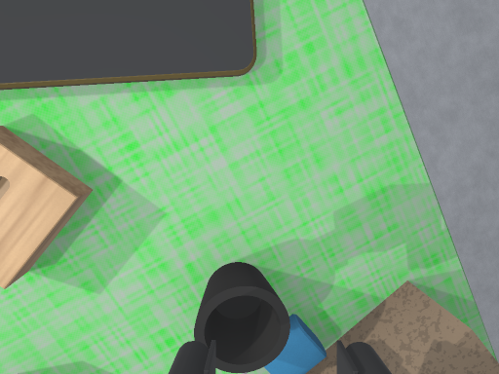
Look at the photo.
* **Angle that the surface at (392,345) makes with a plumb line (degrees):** 0
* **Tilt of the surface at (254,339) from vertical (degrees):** 7
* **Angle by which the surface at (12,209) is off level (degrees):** 0
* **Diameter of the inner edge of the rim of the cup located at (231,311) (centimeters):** 3.8
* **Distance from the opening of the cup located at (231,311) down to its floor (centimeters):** 3.2
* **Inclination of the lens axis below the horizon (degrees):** 78
